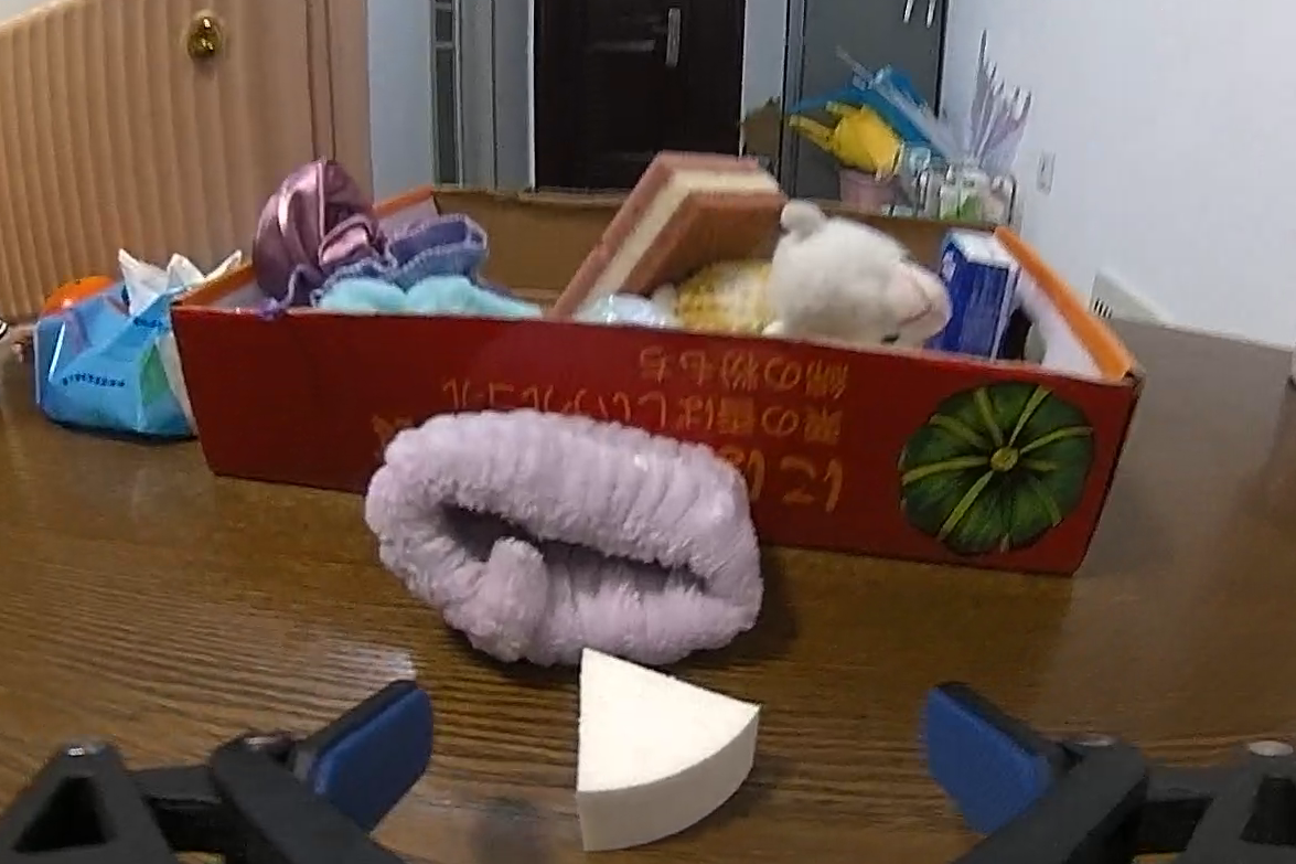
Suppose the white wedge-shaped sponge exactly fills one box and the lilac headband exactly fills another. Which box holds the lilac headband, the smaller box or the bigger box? The bigger box
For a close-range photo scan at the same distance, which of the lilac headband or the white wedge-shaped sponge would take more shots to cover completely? The lilac headband
